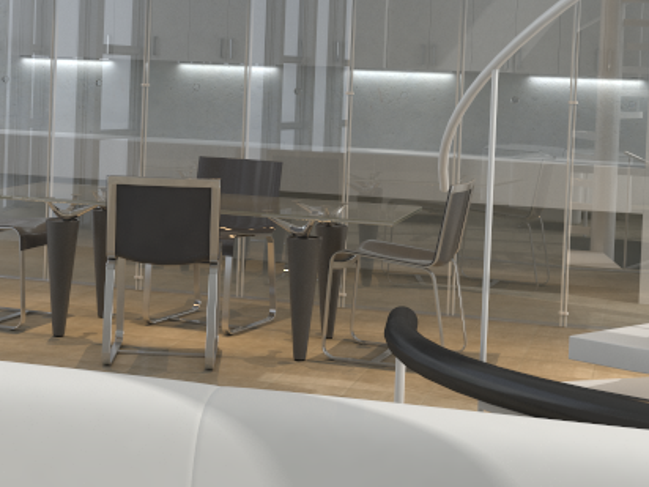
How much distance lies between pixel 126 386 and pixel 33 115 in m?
6.14

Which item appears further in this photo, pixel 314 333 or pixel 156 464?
pixel 314 333

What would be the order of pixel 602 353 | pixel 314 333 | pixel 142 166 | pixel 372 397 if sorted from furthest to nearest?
pixel 142 166, pixel 314 333, pixel 372 397, pixel 602 353

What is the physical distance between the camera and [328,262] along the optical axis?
708 centimetres

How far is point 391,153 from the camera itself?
28.1 ft

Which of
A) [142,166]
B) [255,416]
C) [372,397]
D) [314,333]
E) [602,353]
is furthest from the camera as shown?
[142,166]

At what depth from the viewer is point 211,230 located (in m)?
6.66

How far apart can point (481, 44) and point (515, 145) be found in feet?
2.09

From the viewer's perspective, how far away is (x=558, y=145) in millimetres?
8321

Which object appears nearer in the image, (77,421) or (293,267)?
(77,421)

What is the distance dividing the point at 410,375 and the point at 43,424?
12.6 feet

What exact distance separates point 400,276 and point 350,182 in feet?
2.14

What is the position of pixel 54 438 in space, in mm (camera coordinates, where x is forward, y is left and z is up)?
(3182, 612, -441)

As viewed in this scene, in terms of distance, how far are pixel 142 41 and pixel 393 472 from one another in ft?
20.3

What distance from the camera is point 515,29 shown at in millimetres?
8319

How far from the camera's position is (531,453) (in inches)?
118

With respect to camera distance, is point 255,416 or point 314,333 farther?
point 314,333

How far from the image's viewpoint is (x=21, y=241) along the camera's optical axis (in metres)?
7.40

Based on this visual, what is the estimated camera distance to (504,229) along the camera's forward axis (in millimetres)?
8471

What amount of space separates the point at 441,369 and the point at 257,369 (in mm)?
3082

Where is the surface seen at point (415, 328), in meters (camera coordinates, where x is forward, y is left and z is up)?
(4.27, -0.27, -0.25)

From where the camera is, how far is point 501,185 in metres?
8.45

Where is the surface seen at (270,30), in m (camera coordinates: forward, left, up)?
(8.67, 0.34, 1.33)
